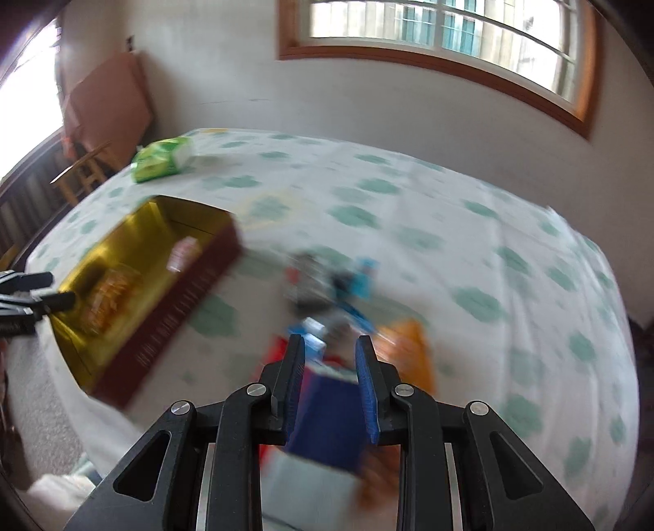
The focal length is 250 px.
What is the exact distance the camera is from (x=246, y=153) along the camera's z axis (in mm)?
486

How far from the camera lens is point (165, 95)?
4.395 feet

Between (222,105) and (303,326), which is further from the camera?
(222,105)

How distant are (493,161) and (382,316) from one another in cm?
108.2

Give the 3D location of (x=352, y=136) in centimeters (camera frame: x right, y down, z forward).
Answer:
(12.4, -69.7, 110.7)

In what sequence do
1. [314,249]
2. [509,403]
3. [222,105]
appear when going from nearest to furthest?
[509,403]
[314,249]
[222,105]

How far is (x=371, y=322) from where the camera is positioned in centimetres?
22.8

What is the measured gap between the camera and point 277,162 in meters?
0.445

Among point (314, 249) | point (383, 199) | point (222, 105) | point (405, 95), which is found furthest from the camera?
point (222, 105)

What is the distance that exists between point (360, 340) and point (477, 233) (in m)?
0.308

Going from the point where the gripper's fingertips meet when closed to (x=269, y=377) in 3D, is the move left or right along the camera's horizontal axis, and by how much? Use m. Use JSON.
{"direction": "left", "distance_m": 0.022}

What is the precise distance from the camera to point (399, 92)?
0.857 m

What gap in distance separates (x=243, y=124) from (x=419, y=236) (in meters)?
1.495

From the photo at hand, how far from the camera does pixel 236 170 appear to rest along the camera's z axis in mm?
429

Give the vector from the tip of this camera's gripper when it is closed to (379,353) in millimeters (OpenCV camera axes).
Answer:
(36, 20, 46)

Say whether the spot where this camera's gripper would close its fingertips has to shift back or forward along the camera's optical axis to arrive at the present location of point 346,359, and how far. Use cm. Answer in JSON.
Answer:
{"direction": "forward", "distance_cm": 7.4}

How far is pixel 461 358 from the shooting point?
0.662ft

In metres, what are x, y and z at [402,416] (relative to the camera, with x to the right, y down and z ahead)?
(0.023, 0.044, 0.068)

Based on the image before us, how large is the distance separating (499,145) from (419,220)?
2.998 ft

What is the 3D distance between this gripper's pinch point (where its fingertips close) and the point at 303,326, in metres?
0.083

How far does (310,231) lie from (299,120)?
1166 mm

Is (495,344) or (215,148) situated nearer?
(495,344)

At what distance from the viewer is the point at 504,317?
0.229 meters

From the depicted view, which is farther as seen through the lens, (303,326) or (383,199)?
(383,199)

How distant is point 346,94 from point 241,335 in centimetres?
119.4

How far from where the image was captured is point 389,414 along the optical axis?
0.070m

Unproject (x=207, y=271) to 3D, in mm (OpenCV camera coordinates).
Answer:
(-119, -5, 228)
